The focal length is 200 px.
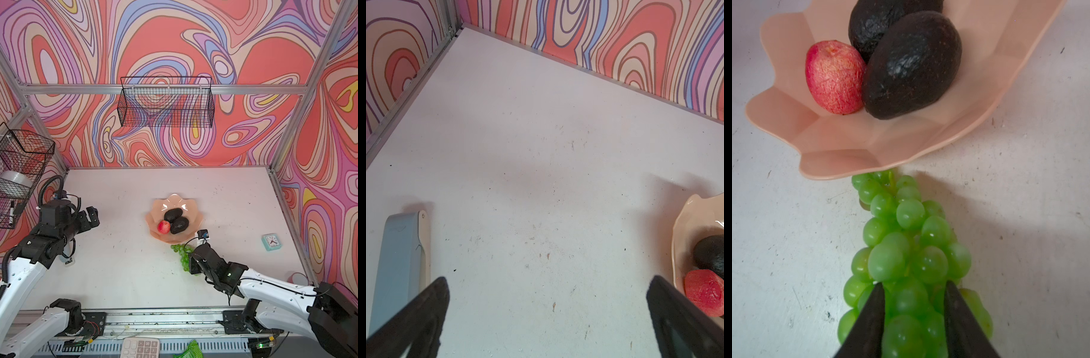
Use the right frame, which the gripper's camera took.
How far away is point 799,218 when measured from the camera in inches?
7.99

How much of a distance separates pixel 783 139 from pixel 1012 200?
7.20 inches

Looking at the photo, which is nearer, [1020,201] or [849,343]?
[849,343]

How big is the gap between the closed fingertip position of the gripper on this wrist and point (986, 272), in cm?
7.1

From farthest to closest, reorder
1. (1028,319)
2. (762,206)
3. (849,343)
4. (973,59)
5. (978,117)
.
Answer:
(762,206)
(973,59)
(1028,319)
(978,117)
(849,343)

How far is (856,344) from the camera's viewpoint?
6.1cm

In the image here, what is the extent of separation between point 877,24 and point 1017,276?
8.47 inches

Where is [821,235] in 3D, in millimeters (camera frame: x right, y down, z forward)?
(-84, 50, 189)

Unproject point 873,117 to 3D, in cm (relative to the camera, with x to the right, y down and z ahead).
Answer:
(-3.7, -5.7, 19.9)

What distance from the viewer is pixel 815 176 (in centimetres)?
12.3

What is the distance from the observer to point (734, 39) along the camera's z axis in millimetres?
368

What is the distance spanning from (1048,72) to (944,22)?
3.82 inches

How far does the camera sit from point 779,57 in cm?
20.3

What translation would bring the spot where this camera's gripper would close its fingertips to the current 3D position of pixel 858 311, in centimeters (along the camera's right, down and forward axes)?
(-2.8, 1.9, 1.6)

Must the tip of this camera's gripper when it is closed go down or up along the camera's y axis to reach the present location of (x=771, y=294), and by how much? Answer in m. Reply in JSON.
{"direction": "down", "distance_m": 0.051}

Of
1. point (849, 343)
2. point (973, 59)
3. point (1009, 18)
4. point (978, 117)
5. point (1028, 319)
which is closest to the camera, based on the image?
point (849, 343)

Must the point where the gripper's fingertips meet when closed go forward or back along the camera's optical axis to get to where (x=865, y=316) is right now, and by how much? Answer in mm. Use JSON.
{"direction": "back", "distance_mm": 23}

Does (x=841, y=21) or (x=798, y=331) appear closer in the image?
(x=798, y=331)

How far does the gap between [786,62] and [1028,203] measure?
0.26 m

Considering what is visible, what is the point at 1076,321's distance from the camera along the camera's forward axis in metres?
0.12

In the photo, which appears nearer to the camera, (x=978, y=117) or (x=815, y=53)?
(x=978, y=117)

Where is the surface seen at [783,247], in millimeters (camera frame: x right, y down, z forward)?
(-125, 63, 199)

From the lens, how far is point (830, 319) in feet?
0.54

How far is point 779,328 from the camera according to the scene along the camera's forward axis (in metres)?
0.17

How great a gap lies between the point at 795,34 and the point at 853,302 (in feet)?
0.81

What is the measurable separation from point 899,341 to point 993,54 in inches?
7.27

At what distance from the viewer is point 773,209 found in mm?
218
